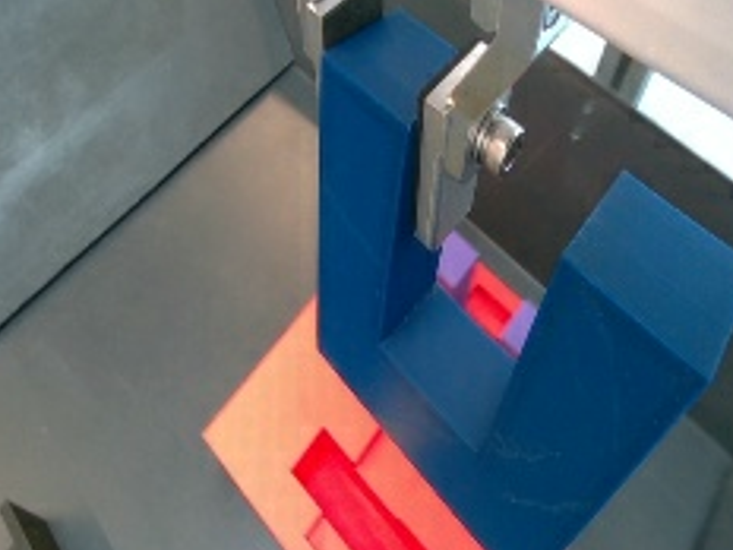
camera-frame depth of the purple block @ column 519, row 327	13.2 inches
